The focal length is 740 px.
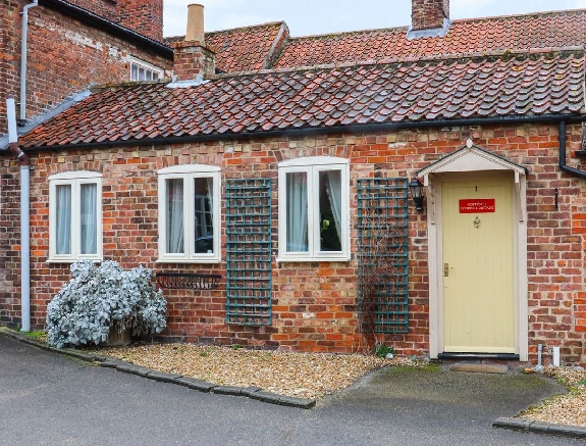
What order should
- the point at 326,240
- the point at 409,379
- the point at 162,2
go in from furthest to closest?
the point at 162,2, the point at 326,240, the point at 409,379

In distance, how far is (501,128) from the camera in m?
9.32

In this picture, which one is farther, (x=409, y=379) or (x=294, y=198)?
(x=294, y=198)

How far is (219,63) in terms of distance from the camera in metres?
18.4

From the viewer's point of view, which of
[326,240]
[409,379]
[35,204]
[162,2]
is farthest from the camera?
[162,2]

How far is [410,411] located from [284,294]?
3.58 m

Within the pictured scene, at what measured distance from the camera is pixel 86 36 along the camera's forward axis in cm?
1407

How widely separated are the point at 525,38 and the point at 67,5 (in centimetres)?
1030

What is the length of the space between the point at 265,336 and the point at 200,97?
4184 millimetres

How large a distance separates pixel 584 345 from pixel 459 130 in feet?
10.3

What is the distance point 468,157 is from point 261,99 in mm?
3692

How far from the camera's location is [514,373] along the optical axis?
886 cm

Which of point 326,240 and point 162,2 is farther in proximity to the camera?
point 162,2

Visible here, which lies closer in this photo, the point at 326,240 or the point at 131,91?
the point at 326,240

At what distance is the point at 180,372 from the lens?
895 centimetres

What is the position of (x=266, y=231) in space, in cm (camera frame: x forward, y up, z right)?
(1047, -12, -37)

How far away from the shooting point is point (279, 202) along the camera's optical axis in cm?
1041

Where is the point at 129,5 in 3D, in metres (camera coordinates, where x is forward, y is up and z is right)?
(17.63, 5.07, -3.80)

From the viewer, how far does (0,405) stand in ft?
24.9

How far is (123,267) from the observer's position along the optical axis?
37.6 feet

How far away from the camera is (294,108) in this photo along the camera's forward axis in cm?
1080

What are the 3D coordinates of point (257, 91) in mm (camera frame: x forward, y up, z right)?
(11892, 2096, -565)

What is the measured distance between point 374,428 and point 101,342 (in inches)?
204
